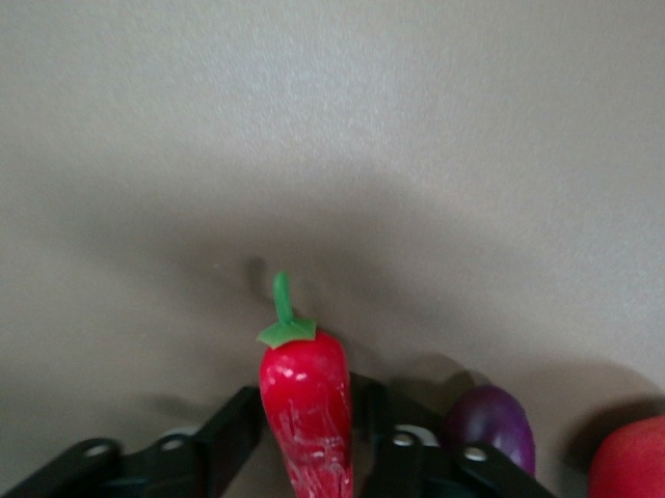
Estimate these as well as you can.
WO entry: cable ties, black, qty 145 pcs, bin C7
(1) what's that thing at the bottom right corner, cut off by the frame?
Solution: It's a round red object, only partly in view, possibly a toy fruit or vegetable.
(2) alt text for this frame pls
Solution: Wrist camera view of toy produce and black gripper fingers against a plain greyish-beige surface.
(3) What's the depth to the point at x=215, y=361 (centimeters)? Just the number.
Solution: 14.6
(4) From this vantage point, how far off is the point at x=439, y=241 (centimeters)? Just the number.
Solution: 14.2
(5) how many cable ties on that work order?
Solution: 145 pcs
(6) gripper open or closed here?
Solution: The black fingers look open, with a gap between them.
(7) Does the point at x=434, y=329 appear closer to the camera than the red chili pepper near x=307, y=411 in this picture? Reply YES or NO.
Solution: NO
